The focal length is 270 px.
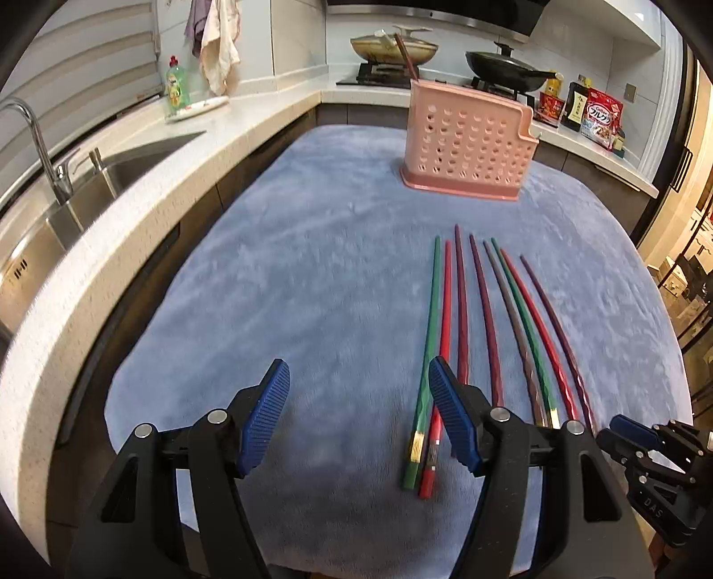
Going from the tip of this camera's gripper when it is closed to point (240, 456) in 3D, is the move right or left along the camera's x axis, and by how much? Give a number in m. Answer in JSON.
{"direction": "left", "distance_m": 0.032}

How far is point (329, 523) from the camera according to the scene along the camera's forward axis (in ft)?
0.394

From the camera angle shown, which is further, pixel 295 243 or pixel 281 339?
pixel 295 243

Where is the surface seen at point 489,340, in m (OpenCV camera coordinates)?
(0.109, 0.042, 0.204)

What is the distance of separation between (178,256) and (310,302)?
0.659 ft

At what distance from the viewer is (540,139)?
23.72 inches

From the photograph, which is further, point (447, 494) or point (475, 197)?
point (475, 197)

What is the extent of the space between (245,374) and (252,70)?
34.16 inches

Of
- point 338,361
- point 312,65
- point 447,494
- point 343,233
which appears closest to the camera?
point 447,494

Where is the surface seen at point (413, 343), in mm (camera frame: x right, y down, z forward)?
(43, 42, 205)

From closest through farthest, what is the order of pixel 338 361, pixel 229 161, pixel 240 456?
1. pixel 240 456
2. pixel 338 361
3. pixel 229 161

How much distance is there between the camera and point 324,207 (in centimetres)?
31.3

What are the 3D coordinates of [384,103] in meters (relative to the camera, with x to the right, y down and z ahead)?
(0.076, -0.523, 0.643)

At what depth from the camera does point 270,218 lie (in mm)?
297

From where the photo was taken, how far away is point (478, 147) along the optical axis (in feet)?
0.964

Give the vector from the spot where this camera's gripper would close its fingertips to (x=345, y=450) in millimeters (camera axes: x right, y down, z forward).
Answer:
(-8, 69, 22)

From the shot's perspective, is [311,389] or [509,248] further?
[509,248]

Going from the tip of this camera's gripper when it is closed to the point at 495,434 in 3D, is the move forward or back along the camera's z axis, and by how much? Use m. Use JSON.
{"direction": "back", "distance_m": 0.066}

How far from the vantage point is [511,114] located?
0.250m

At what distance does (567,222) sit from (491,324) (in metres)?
0.294

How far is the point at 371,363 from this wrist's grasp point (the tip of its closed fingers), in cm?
6.6

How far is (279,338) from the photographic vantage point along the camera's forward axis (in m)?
0.202

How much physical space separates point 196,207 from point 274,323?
0.760 ft

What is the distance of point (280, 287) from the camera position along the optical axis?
0.234 metres

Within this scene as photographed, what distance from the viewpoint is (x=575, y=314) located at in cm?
22.5

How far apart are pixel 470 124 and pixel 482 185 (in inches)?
3.80

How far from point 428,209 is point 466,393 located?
0.902ft
